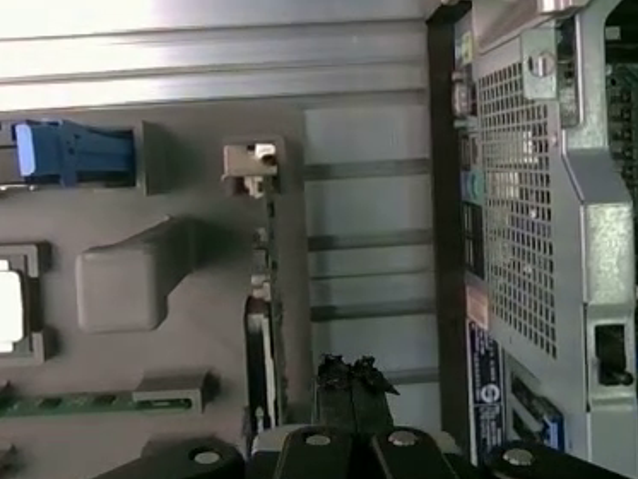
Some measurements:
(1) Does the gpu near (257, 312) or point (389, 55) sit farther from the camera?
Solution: point (389, 55)
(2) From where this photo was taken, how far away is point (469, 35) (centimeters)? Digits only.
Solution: 32.5
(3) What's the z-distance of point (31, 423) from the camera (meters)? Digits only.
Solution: 0.381
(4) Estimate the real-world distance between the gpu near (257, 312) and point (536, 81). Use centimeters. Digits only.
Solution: 15.9
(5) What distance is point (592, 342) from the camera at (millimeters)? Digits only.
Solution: 219
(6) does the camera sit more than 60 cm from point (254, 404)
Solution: Nope.
